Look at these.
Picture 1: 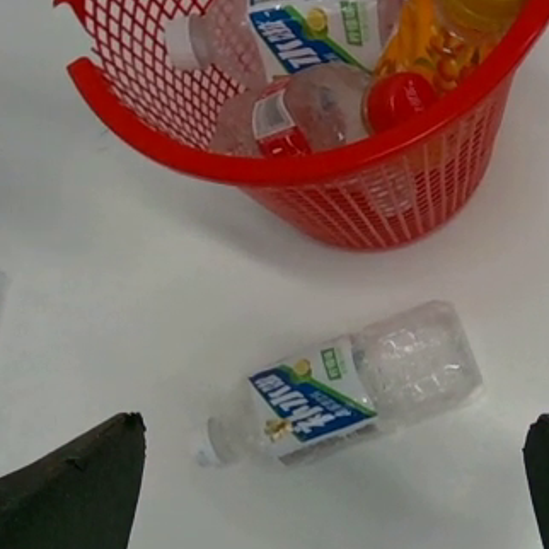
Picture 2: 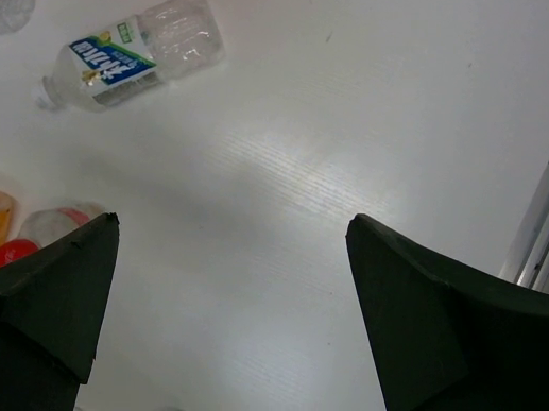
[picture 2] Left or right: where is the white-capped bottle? left
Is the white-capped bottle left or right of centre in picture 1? right
